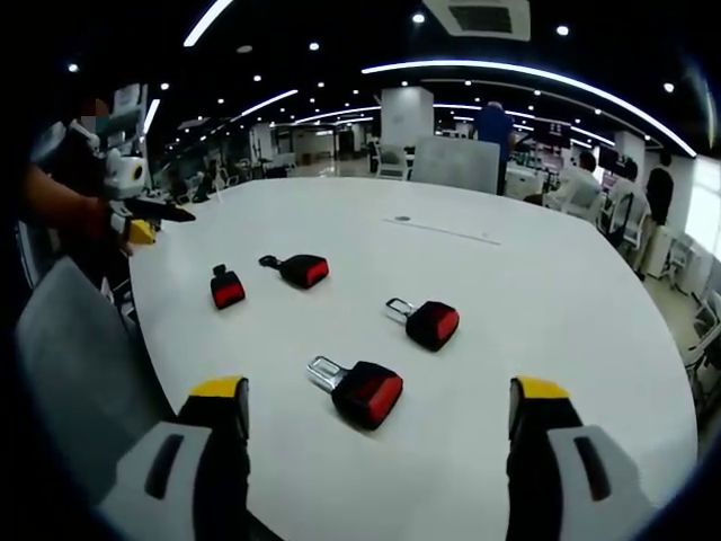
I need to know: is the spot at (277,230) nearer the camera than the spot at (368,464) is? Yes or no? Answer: No
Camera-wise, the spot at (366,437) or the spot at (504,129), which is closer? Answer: The spot at (366,437), I think.
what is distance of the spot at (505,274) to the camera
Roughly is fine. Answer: 14 inches, roughly.
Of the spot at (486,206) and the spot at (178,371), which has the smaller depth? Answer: The spot at (178,371) is closer.
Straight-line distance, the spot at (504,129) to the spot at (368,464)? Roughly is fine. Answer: About 107 inches apart.
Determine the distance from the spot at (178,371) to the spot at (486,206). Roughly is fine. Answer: ~35 inches
